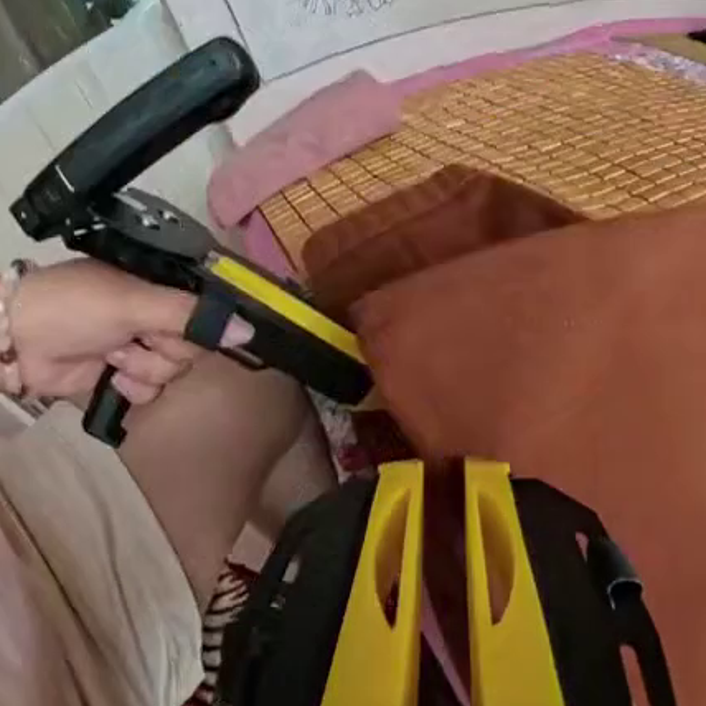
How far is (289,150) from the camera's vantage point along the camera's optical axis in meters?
0.69

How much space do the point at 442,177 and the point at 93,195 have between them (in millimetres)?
277

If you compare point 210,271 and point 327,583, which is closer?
point 327,583

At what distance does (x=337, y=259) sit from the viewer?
37.1cm

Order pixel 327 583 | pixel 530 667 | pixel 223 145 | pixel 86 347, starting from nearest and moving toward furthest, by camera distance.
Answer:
pixel 530 667 < pixel 327 583 < pixel 86 347 < pixel 223 145

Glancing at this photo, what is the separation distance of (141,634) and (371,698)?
0.25m

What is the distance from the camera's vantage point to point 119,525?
27.3 cm

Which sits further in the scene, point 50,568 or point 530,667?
point 50,568

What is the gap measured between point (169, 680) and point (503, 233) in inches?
15.33

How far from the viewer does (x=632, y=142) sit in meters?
0.52

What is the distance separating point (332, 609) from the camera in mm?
72

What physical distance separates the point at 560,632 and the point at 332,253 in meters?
0.34

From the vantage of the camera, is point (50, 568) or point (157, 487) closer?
point (50, 568)

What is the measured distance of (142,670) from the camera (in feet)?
0.74

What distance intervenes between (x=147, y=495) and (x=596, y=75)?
967 mm

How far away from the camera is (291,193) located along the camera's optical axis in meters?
0.68

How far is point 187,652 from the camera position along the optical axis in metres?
0.25

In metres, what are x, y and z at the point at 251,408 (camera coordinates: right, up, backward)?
(-0.087, -0.044, -0.394)

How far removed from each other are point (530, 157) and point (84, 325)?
0.54 meters

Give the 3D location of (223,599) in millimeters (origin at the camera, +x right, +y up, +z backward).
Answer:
(-100, -169, -298)

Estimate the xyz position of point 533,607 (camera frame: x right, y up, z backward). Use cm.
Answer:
(3.0, -4.2, -6.6)

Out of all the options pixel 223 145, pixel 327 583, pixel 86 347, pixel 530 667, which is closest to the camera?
pixel 530 667

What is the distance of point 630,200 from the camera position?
427mm
